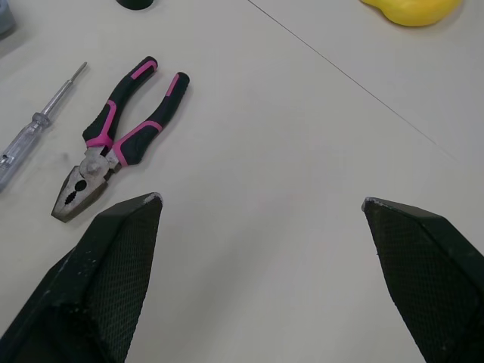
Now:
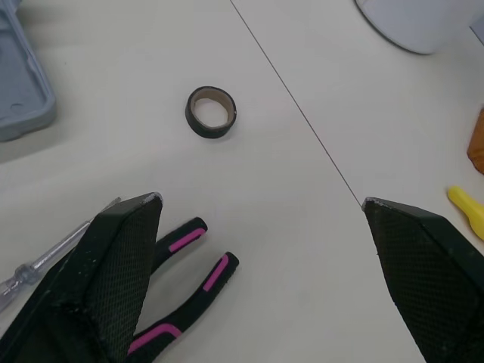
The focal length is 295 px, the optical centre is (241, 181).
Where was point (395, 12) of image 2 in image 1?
out of view
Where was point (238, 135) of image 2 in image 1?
[163, 2]
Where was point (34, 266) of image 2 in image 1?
[43, 113]
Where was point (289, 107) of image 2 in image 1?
out of view
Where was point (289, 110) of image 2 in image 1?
out of view
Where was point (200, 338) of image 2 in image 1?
[178, 132]
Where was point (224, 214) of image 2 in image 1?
[169, 55]
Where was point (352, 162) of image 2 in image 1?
out of view
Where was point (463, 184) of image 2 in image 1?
out of view
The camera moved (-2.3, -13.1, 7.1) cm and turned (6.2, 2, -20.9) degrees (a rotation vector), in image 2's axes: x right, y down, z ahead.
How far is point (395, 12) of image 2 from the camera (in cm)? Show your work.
In image 1: out of view, so can't triangulate
Depth ≈ 34.0 cm
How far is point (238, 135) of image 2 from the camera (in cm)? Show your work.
In image 1: (163, 2)
Lens distortion: small
With the camera's turn undone = (163, 2) rotated by (-6.2, -2, 20.9) degrees = (217, 25)
Parallax in y = 25 − 135 = -110 px
Pixels from centre = 25 − 181 = -156 px
Depth = (focal length × move down − pixels from centre × move ahead) / parallax = (295 × (-13.1) − (-156) × 7.1) / (-110) = (-3864.5 − (-1107.6)) / (-110) = -2756.9 / (-110) = 25.1 cm
